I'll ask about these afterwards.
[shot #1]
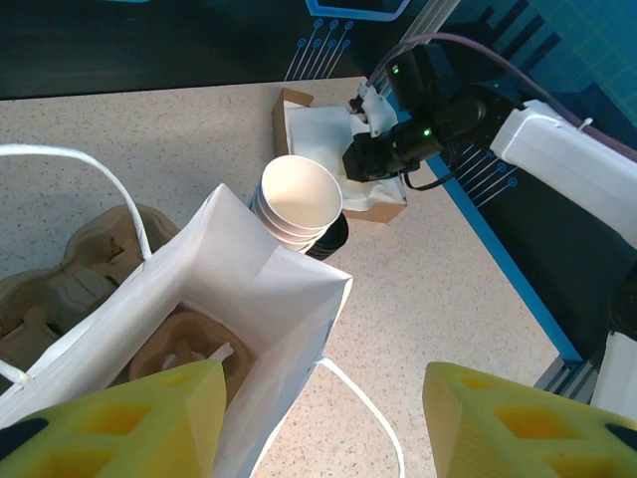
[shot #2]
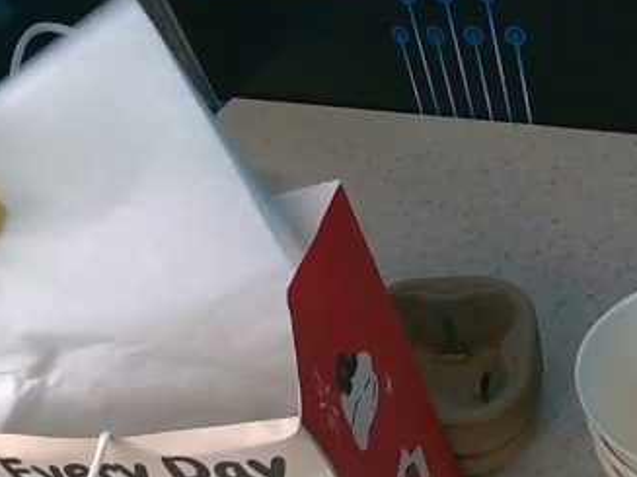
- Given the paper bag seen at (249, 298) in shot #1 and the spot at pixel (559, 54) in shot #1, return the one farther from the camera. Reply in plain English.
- The spot at pixel (559, 54) in shot #1.
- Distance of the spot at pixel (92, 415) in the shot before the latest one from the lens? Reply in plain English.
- I'd say 6.7 centimeters.
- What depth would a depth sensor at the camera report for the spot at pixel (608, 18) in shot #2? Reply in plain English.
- It's roughly 59.9 centimeters from the lens.
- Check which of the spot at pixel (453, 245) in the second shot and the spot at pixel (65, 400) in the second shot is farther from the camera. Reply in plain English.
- The spot at pixel (453, 245) in the second shot, I'd say.
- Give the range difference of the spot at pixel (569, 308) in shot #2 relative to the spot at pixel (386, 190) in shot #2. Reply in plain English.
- That's about -16.0 centimeters.
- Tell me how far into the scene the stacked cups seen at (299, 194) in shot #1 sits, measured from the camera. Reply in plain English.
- 44.9 centimeters.
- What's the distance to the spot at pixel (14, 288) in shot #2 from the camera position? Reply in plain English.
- Looks like 28.0 centimeters.
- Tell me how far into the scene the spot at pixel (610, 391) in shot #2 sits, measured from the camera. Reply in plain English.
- Looks like 31.7 centimeters.
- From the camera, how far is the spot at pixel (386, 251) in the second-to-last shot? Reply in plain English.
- About 65.3 centimeters from the camera.
